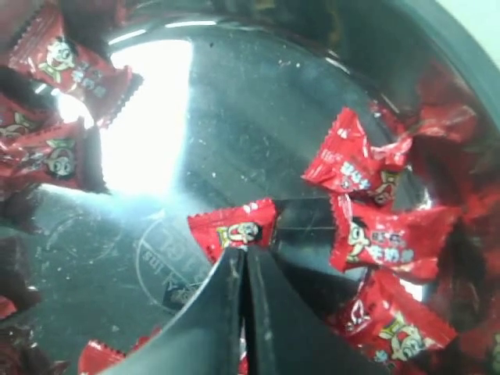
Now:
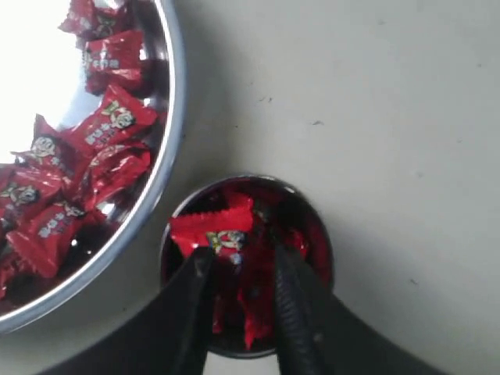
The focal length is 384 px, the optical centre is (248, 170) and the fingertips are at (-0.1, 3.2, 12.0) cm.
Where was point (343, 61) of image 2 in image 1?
out of view
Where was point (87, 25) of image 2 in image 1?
[361, 182]
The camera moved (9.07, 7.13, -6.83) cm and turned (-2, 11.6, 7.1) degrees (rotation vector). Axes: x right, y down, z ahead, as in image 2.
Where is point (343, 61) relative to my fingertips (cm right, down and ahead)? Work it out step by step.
Match in image 1: out of view, so can't triangulate
Depth by eye: about 22.7 cm
Right of the camera = (x - centre x) * depth / focal length = (343 - 248) * 22.7 / 384 = 5.6 cm
Down from the camera = (y - centre y) * depth / focal length = (61 - 170) * 22.7 / 384 = -6.4 cm
Offset = (right, down, depth) - fingertips = (5.6, -6.4, 22.7) - (-0.1, 3.2, 12.0) = (5.7, -9.6, 10.7) cm
Between the fingers? no
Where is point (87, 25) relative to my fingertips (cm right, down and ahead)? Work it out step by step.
Match in image 1: (361, 182)
Lens distortion: small
With the camera's turn undone = (361, 182) rotated by (2, -11.6, -7.1) degrees = (280, 160)
Parallax in x = 280 - 87 = 193 px
Pixels from centre = 280 - 248 = 32 px
Depth = (focal length * move right - pixels from centre * move ahead) / parallax = (384 * 9.07 - 32 * (-6.83)) / 193 = (3482.88 - (-218.56)) / 193 = 3701.44 / 193 = 19.2 cm
Right of the camera = (x - centre x) * depth / focal length = (87 - 248) * 19.2 / 384 = -8.0 cm
Down from the camera = (y - centre y) * depth / focal length = (25 - 170) * 19.2 / 384 = -7.2 cm
Offset = (right, down, depth) - fingertips = (-8.0, -7.2, 19.2) - (-0.1, 3.2, 12.0) = (-7.9, -10.4, 7.2) cm
Between the fingers? no
